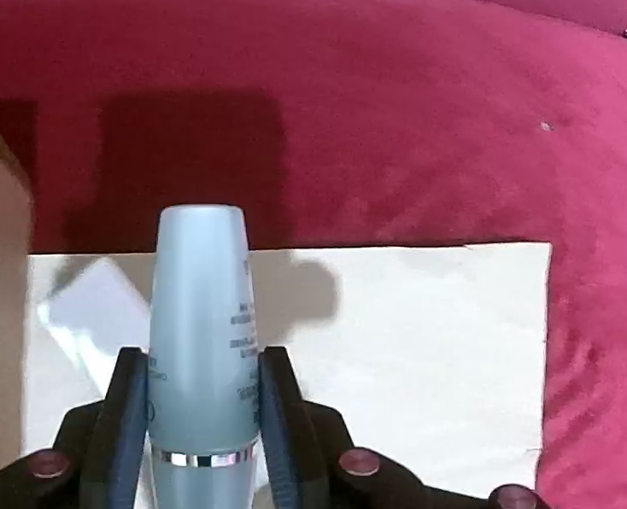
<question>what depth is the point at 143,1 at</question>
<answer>That's 11.5 inches.</answer>
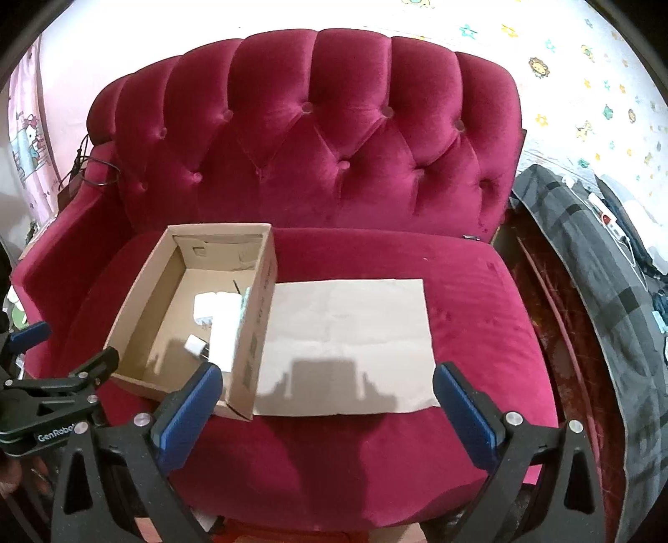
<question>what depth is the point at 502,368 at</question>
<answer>That's 15.0 inches.</answer>
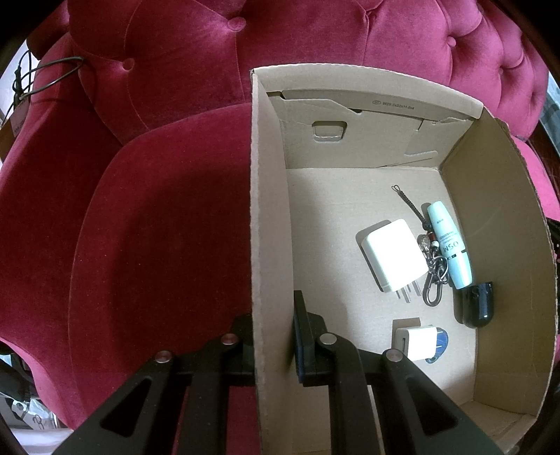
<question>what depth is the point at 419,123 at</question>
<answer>That's 5.7 inches.</answer>
